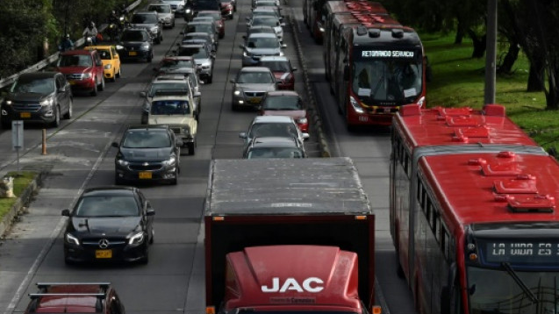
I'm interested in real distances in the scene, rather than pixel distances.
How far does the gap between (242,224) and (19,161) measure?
25025 millimetres

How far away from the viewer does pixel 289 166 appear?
2147cm

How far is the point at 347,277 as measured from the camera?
16.5 m

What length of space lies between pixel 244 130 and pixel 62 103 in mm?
6891

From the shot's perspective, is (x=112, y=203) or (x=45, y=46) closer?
(x=112, y=203)

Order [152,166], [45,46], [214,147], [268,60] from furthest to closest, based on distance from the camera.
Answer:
[45,46] > [268,60] > [214,147] > [152,166]

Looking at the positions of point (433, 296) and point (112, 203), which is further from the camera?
point (112, 203)

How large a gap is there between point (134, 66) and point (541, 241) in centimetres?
5360

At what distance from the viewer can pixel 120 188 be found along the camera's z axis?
29.8 meters

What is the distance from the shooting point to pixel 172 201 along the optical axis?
35.6 metres

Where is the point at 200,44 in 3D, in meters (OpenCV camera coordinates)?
(-3.71, -5.29, 63.84)

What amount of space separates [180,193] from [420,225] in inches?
612

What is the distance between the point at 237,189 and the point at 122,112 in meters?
33.5

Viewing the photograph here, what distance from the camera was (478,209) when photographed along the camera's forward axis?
58.4ft

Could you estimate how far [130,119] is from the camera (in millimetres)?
50647

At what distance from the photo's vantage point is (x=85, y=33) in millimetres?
75385

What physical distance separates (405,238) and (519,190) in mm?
6699

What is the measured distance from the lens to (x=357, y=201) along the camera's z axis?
18801mm

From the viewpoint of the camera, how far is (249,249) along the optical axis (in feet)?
56.7

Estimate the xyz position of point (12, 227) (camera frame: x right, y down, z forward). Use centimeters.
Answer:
(-638, 169, 3241)

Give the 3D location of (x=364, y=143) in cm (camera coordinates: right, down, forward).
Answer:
(273, -44, 4389)

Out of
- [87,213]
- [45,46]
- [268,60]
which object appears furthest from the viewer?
[45,46]
